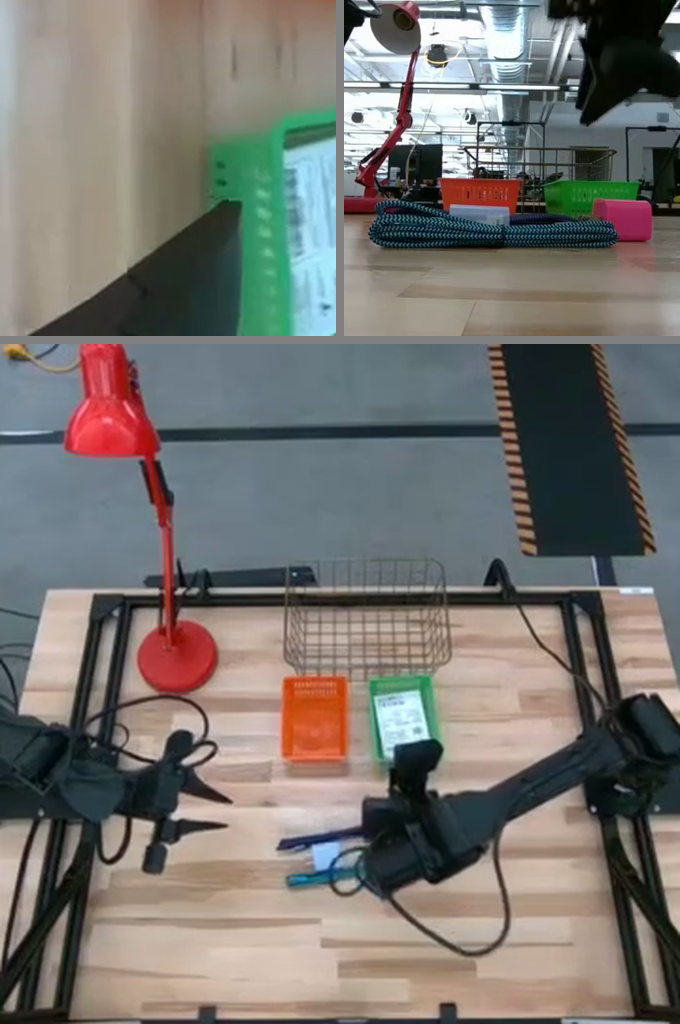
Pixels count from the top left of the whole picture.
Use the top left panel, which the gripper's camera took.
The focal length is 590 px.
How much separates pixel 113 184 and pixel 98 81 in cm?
3.9

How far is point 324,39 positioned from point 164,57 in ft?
0.308

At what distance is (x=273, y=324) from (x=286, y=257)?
29mm

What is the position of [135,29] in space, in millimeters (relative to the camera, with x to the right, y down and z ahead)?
(-12, -53, 229)

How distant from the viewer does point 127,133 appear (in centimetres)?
23.0

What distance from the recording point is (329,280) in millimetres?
244

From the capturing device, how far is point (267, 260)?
0.211 m

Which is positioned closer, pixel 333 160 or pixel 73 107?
pixel 73 107

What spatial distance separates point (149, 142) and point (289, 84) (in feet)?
0.261

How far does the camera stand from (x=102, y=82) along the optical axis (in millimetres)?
223

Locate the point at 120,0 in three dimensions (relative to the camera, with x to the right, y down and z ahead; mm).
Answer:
(-17, -63, 224)

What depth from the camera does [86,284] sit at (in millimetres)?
226

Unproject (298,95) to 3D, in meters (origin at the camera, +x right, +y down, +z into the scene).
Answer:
(0.063, -0.035, 0.277)

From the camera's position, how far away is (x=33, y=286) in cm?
21.6

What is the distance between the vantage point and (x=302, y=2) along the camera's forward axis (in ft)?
0.900

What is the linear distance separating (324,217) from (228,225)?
0.511ft

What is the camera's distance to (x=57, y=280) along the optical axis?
22.0 cm

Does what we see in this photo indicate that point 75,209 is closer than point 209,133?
Yes

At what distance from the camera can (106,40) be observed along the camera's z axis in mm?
223

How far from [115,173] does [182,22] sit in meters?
0.066
